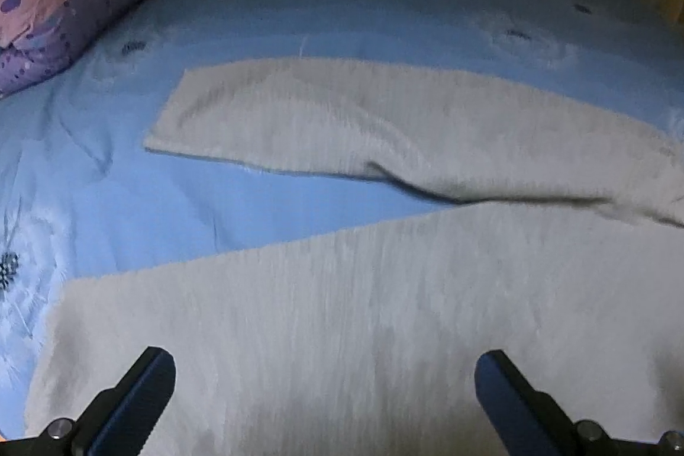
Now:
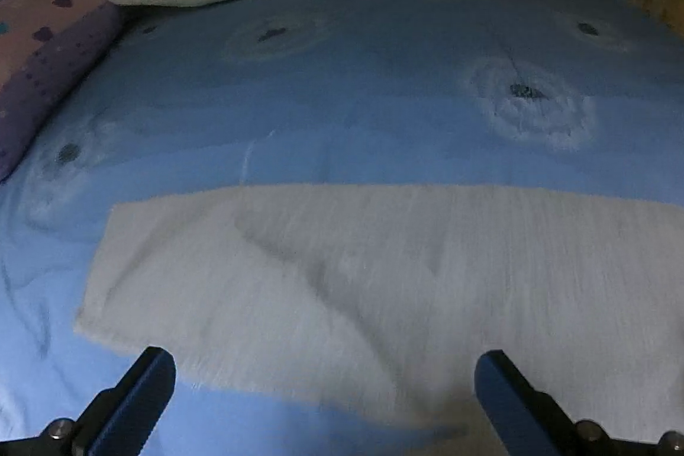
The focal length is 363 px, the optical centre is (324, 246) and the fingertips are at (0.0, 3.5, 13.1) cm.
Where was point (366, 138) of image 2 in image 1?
[393, 40]
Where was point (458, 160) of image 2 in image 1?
[463, 58]
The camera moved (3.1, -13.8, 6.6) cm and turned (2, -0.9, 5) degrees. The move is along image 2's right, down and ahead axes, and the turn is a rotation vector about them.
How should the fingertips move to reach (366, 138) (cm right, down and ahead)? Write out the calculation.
Match in image 1: (393, 40)
Lens distortion: too large to triangulate
Estimated depth: about 32.0 cm
Right of the camera: about 3.9 cm
Down from the camera: about -9.9 cm
From the fingertips = (right, down, depth) - fingertips = (3.9, -9.9, 32.0) - (0.0, 3.5, 13.1) = (3.9, -13.4, 18.9) cm
Is that point where the fingertips would close? no
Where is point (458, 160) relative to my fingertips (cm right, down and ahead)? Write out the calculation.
Match in image 1: (463, 58)
Lens distortion: too large to triangulate
Estimated depth: about 29.4 cm
Right of the camera: about 11.7 cm
Down from the camera: about -7.5 cm
From the fingertips = (right, down, depth) - fingertips = (11.7, -7.5, 29.4) - (0.0, 3.5, 13.1) = (11.7, -11.0, 16.3) cm
Is that point where the fingertips would close? no
